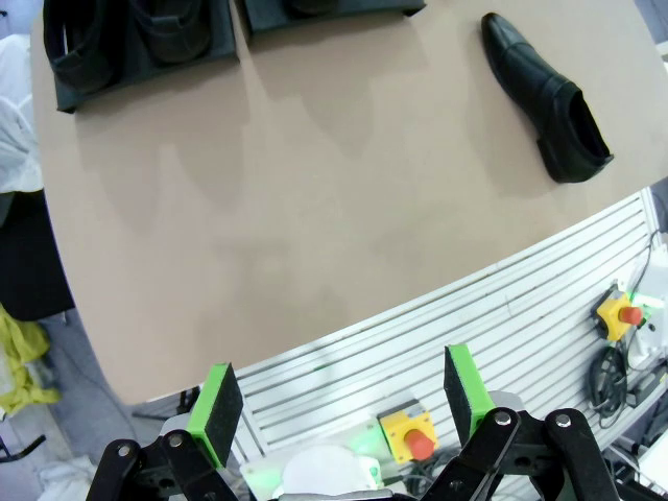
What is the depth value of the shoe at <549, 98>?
0.400m or so.
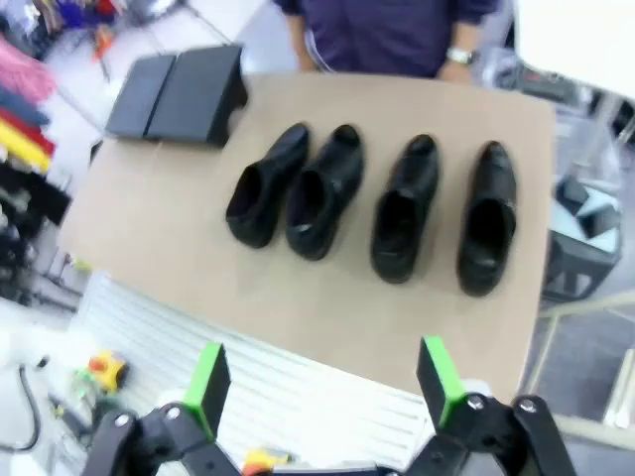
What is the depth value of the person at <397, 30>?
0.645m or so.
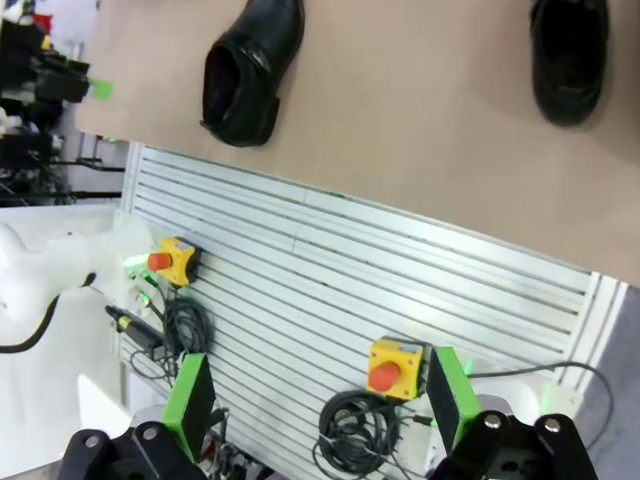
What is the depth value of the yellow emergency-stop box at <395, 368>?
0.555m or so.
